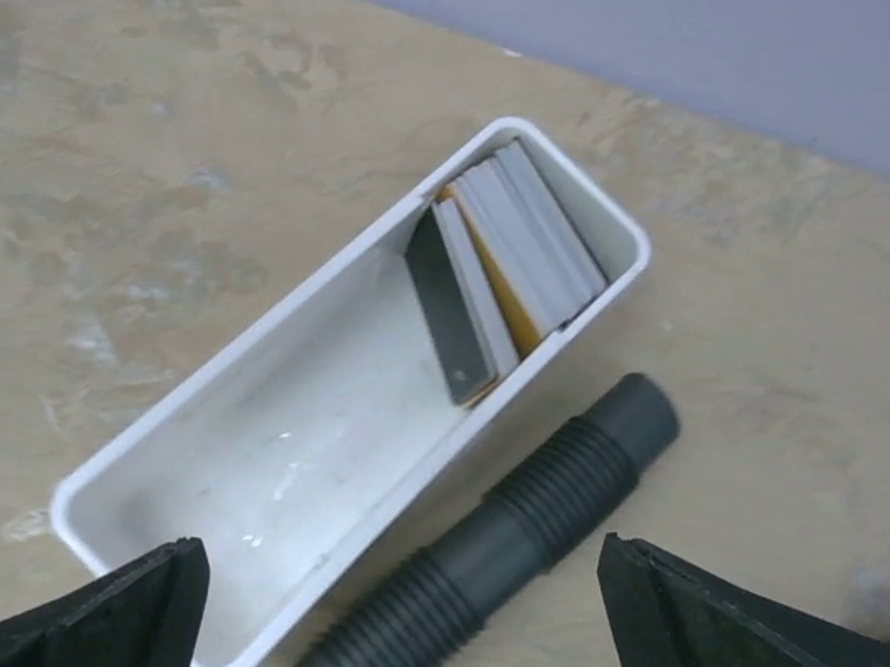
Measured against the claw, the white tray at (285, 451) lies left.
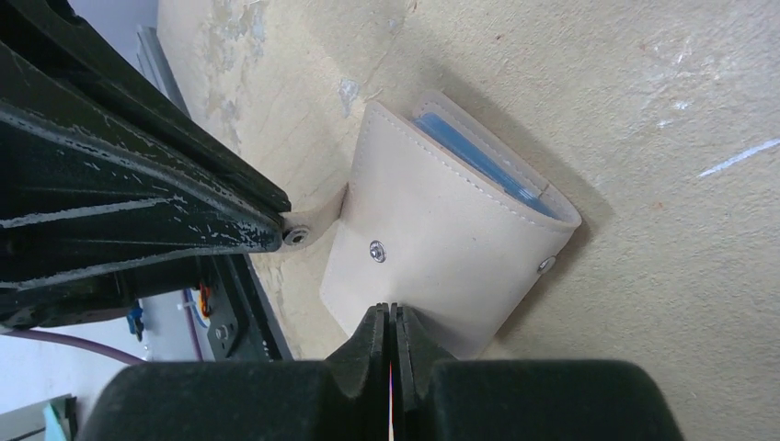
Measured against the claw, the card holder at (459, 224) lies right.
